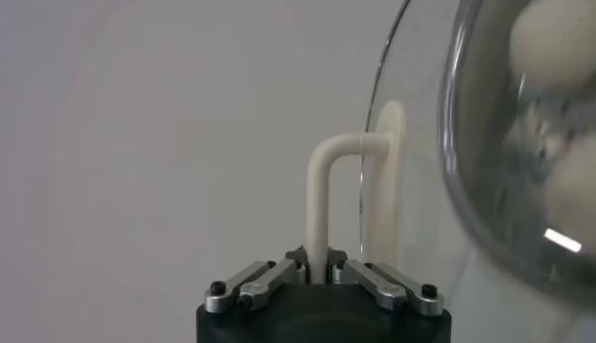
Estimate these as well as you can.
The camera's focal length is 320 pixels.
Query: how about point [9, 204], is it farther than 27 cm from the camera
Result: Yes
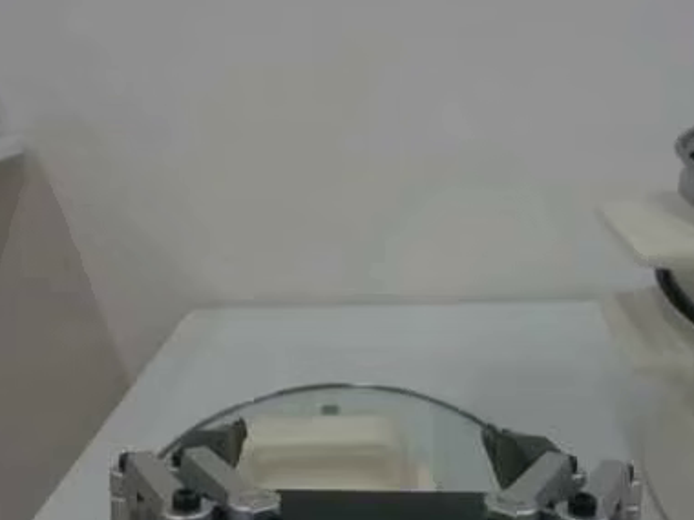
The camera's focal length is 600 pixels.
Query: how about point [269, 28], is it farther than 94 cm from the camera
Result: No
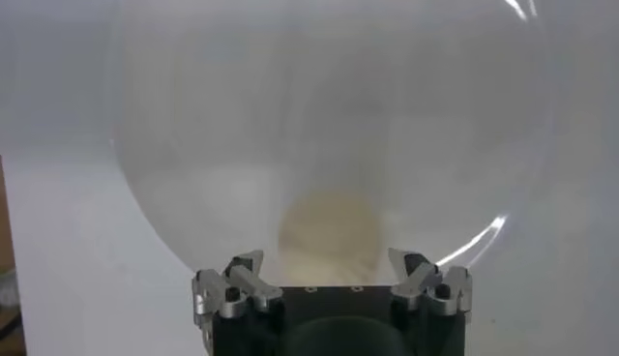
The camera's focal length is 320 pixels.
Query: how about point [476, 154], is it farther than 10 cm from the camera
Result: Yes
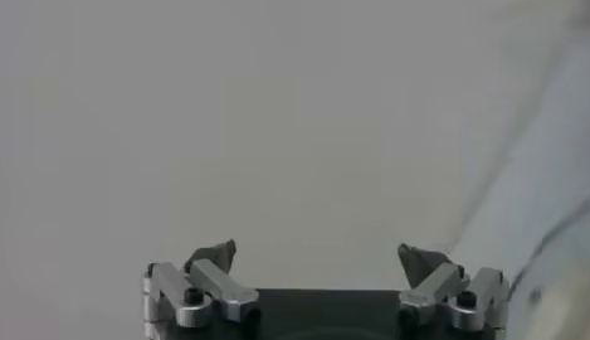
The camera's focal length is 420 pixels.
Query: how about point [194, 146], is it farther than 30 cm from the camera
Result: Yes
